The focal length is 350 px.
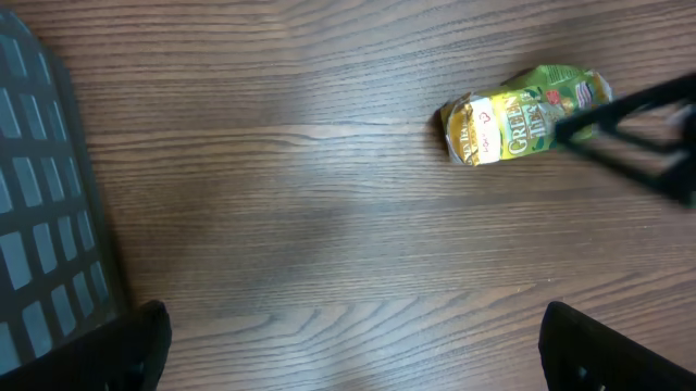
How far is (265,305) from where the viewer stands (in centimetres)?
30.7

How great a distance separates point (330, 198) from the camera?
0.302 meters

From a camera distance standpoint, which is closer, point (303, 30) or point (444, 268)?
point (303, 30)

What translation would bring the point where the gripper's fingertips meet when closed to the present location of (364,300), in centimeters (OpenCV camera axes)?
(1.4, 6.0, 22.3)

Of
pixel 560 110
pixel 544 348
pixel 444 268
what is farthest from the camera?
pixel 444 268

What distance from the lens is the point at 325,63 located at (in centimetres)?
28.7

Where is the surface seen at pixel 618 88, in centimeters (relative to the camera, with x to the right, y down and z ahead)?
(24.9, -10.0, 32.4)

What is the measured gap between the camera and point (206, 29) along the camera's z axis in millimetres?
272

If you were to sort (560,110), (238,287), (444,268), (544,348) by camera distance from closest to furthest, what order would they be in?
(544,348)
(560,110)
(238,287)
(444,268)

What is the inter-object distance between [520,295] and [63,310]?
355 millimetres

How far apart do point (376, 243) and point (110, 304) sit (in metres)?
0.210

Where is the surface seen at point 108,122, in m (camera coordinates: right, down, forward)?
(-0.188, -0.058, 0.272)

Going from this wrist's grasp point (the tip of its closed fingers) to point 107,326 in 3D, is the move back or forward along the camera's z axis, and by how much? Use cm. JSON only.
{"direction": "back", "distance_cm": 1.9}

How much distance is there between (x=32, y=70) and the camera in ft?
0.703

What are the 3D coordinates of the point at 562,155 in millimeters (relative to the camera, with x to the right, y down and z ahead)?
(197, -38, 325)

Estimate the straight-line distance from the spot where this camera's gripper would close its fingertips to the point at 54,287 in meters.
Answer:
0.187

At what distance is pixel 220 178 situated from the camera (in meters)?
0.288

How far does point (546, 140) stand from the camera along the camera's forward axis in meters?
0.268

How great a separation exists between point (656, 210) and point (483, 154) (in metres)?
0.220

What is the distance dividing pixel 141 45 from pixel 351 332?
0.294 meters

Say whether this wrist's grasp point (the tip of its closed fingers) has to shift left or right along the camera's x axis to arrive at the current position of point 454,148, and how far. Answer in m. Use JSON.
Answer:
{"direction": "right", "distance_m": 0.082}

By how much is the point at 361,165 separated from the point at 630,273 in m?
0.295

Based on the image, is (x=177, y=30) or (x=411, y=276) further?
(x=411, y=276)

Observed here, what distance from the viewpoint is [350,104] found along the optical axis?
294 mm

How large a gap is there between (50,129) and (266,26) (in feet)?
0.540

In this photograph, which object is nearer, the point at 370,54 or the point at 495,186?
the point at 370,54

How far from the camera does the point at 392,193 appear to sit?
308 millimetres
